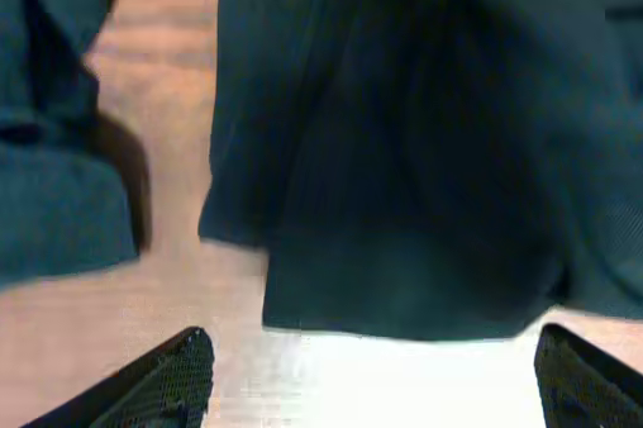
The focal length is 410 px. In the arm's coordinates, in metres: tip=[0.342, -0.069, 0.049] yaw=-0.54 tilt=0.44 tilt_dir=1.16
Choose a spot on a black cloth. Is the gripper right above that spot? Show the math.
Black cloth: at (42, 207)
Where the gripper would land: (371, 288)
Offset right in the image ~ -0.124 m
Offset up in the image ~ 0.030 m
Image right, in the arm's axes = (cos(yaw), sin(yaw)) = (cos(-0.54), sin(-0.54)) = (0.858, -0.514)
Image up, in the arm's axes = (-sin(yaw), cos(yaw)) = (0.514, 0.858)
Move = offset right * image right + offset up * image up = -0.124 * (0.858, -0.514) + 0.030 * (0.514, 0.858) = (-0.091, 0.089) m
New position = tip + move = (0.342, -0.069) + (-0.091, 0.089) = (0.251, 0.020) m
Length of the move = sqrt((-0.091)**2 + 0.089**2) = 0.127 m
Lined up (within 0.02 m)? 0.127 >= 0.02, so no
